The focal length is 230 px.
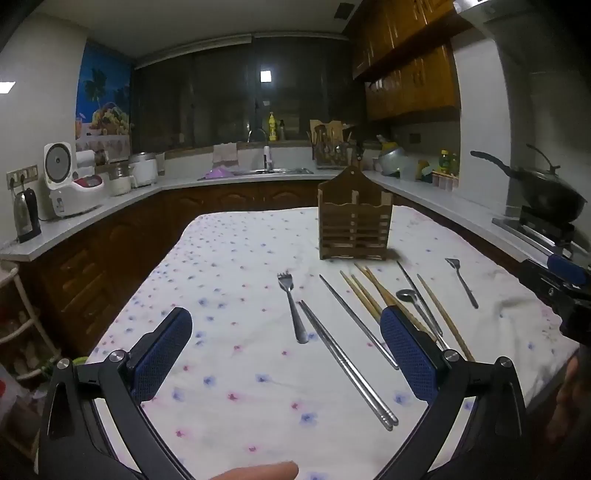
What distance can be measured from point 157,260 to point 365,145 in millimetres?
1954

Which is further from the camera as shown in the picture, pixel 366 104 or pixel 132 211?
pixel 366 104

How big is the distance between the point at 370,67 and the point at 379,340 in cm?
191.2

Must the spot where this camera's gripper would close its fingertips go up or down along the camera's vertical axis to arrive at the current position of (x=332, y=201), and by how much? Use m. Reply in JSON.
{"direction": "up", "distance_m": 0.123}

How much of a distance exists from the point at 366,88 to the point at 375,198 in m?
1.912

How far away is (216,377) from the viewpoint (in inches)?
8.19

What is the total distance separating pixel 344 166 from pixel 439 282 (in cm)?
163.8

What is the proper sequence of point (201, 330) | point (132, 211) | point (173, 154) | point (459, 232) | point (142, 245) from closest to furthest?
1. point (201, 330)
2. point (459, 232)
3. point (132, 211)
4. point (142, 245)
5. point (173, 154)

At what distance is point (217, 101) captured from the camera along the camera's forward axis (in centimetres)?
185.1

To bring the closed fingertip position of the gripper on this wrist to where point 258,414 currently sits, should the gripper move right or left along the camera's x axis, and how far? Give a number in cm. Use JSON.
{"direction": "left", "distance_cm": 2.4}

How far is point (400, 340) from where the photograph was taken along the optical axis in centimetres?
8.2

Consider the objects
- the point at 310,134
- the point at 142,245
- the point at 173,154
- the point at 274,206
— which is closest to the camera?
the point at 142,245

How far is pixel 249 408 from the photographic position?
17.4cm

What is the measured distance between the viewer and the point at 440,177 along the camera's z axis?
1045 mm

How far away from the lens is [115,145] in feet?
5.252

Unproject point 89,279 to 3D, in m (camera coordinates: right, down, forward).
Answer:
(-0.870, 0.165, 0.732)

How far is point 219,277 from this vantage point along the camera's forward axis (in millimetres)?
401

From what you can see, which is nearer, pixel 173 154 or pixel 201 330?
pixel 201 330

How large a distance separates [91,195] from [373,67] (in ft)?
6.835

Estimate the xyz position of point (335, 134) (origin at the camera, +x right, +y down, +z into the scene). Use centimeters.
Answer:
(41.8, -89.3, 169.8)

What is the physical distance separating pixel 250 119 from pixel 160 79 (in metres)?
1.166

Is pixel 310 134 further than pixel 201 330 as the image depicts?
Yes

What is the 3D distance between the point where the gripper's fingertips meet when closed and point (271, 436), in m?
0.137

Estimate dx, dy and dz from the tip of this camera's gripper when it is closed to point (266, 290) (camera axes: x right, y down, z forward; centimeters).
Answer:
(-3.0, 4.2, 23.5)

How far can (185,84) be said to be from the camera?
1750 mm

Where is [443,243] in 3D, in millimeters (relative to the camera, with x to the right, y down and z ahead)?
(424, 1, 504)

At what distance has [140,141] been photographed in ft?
6.273
